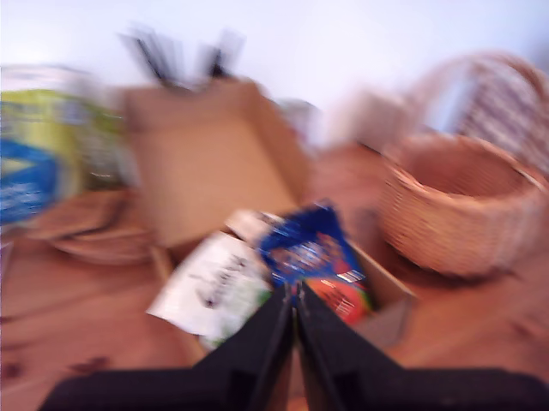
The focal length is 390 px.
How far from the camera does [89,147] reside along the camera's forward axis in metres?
0.574

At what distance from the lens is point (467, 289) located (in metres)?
0.500

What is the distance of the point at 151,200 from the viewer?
19.26 inches

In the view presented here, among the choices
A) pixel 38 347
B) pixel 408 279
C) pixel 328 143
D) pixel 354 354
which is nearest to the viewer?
pixel 354 354

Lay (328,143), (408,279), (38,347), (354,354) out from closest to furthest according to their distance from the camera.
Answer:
(354,354) < (38,347) < (408,279) < (328,143)

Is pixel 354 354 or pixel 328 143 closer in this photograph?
pixel 354 354

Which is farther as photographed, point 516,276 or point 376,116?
point 376,116

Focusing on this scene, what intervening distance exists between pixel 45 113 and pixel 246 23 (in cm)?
36.9

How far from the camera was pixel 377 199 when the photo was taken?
730 mm

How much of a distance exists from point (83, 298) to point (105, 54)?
403 millimetres

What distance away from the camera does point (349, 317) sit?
1.259ft

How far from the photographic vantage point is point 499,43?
3.022 ft

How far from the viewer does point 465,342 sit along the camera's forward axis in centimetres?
42.0

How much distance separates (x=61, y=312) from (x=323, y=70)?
2.064ft

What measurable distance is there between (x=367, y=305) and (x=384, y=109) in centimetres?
59.9

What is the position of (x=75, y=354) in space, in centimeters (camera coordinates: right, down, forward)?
(-20.3, 14.3, 38.7)

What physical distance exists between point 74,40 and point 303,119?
0.399 meters

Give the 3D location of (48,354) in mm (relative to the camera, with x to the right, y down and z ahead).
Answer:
(-229, 143, 385)

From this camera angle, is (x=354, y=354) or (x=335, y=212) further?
(x=335, y=212)

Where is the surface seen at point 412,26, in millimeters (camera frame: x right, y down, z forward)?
(275, -385, 815)

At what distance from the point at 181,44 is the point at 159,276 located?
0.407 m

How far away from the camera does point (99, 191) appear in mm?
613

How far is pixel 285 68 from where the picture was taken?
75.7cm
